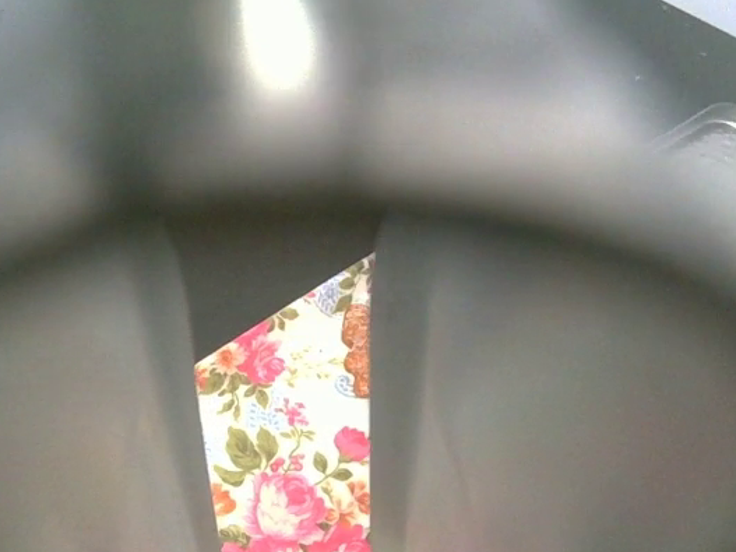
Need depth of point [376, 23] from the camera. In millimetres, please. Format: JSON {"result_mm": 462}
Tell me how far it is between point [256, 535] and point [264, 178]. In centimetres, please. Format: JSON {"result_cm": 19.8}
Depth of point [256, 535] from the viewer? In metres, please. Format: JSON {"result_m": 0.224}
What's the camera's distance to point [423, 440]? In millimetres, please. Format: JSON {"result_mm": 248}
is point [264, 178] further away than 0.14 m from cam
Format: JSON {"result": true}
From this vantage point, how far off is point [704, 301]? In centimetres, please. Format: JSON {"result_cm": 32.5}
